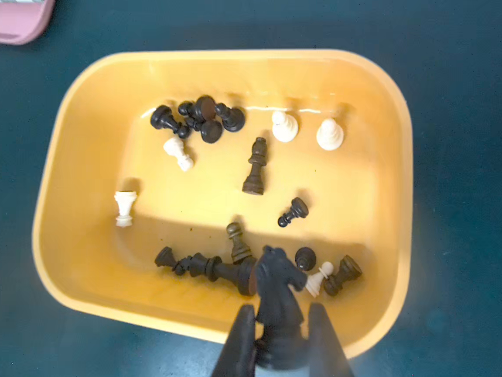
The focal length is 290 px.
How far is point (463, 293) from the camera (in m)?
0.205
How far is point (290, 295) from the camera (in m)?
0.081
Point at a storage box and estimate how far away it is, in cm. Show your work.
Position in the image: (226, 56)
Endpoints: (44, 170), (412, 211)
Apparent span = sqrt((412 - 44)^2 + (211 - 170)^2) = 370 px
Physical span: about 24.7 cm
Distance = focal length * physical span / apparent span = 290 * 24.7 / 370 = 19.4 cm
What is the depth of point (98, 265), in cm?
22.7
